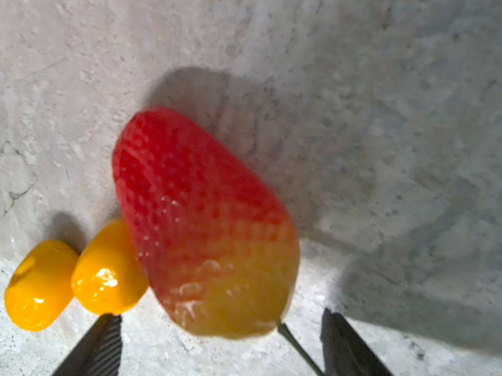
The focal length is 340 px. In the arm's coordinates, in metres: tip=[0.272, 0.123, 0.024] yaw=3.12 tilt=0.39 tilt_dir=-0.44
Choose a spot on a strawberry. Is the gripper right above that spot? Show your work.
Strawberry: pixel (202, 234)
Going straight down, the gripper lands at: (234, 283)
Error right in the image ≈ 0.002 m
Error up in the image ≈ 0.036 m
Image right, in the arm's axes = (cos(yaw), sin(yaw)) = (cos(3.12), sin(3.12)) = (-1.000, 0.022)
Image up, in the arm's axes = (-sin(yaw), cos(yaw)) = (-0.022, -1.000)
Move = error right × image right + error up × image up = 0.002 × (-1.000, 0.022) + 0.036 × (-0.022, -1.000) = (-0.003, -0.036) m
Target = tip + move = (0.272, 0.123) + (-0.003, -0.036) = (0.269, 0.087) m
Length of the move = √((-0.003)² + (-0.036)²) = 0.036 m
Lined up (within 0.02 m)? 0.036 ≥ 0.02, so no
